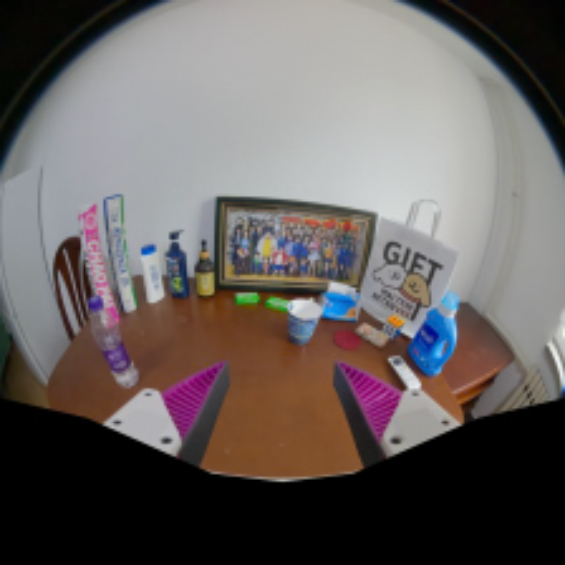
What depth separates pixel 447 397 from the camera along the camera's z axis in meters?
0.424

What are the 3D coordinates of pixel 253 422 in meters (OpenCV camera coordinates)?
(-0.062, 0.287, 0.379)

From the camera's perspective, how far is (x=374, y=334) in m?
0.644

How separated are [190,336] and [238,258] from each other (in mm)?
340

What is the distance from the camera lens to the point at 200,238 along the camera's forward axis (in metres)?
0.809

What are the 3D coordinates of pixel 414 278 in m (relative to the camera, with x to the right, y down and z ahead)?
(0.415, -0.008, 0.610)

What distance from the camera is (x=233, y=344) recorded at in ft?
1.896

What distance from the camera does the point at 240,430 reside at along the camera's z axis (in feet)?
1.177

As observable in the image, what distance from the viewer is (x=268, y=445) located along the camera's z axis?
0.335 m

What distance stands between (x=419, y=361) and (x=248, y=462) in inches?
20.88

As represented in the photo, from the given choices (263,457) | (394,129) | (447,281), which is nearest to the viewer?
(263,457)

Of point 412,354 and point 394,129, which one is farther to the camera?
point 394,129

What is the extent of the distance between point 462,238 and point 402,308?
0.761 m

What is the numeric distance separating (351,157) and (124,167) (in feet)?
2.996

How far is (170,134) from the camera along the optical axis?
1.972 feet

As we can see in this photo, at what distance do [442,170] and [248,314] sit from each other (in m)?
1.100

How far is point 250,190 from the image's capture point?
75.0cm

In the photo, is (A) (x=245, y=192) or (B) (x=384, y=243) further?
(A) (x=245, y=192)

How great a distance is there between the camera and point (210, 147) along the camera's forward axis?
2.151ft

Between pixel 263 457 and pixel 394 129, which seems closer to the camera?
pixel 263 457

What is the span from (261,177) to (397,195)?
1.871 feet

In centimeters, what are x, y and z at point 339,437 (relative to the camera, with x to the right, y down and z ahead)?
(11.4, 32.1, 35.6)

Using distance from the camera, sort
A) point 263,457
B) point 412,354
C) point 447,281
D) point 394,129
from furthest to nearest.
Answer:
point 394,129 > point 412,354 > point 447,281 > point 263,457
